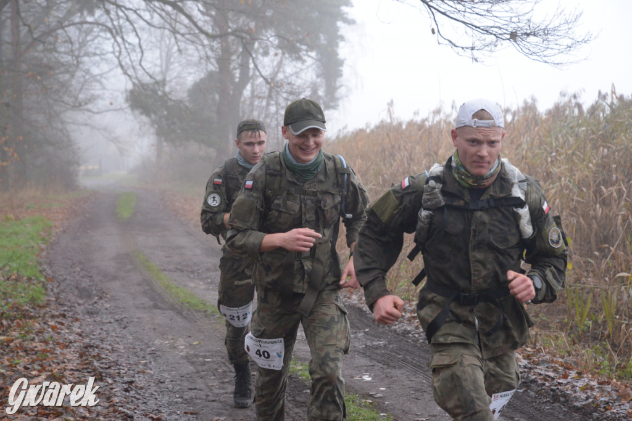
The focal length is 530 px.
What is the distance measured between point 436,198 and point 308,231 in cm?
80

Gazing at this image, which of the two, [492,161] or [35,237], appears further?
[35,237]

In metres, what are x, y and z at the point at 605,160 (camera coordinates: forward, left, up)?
(7.03, -3.84, 0.66)

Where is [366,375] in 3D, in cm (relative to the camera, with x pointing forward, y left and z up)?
(556, -53, -173)

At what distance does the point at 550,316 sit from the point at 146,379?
4.90 m

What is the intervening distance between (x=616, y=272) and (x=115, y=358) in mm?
5910

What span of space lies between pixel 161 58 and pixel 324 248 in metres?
47.0

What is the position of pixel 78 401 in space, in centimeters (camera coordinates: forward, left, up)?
(471, 212, -170)

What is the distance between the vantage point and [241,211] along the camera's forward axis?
11.7 ft

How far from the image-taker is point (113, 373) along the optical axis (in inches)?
223

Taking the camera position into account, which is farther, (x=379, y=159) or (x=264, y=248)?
(x=379, y=159)

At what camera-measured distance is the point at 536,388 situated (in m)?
5.03

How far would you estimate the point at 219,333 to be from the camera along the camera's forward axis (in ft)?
23.8

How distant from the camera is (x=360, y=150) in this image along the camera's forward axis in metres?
12.1

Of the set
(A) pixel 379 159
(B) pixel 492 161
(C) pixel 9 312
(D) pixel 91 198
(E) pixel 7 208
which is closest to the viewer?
(B) pixel 492 161

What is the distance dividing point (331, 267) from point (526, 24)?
5.18m

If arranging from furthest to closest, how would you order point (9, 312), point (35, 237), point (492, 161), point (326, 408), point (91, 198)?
point (91, 198) → point (35, 237) → point (9, 312) → point (326, 408) → point (492, 161)

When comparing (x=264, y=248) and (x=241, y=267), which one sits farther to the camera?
(x=241, y=267)

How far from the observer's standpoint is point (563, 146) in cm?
802

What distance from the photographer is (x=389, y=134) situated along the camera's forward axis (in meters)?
11.7

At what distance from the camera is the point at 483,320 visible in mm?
2795

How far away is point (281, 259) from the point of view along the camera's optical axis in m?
3.63

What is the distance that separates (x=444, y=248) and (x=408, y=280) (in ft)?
18.4
